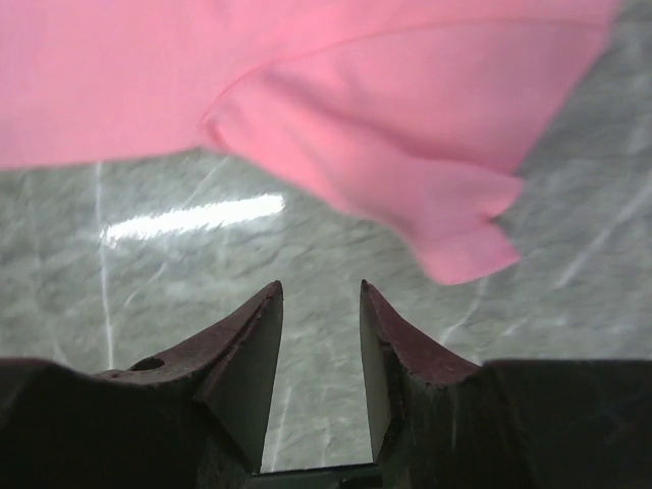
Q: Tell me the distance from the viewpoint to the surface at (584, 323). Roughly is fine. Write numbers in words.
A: twenty-five centimetres
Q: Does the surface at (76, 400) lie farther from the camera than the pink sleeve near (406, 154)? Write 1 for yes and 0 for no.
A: 0
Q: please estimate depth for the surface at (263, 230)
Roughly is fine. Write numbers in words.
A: twenty-three centimetres
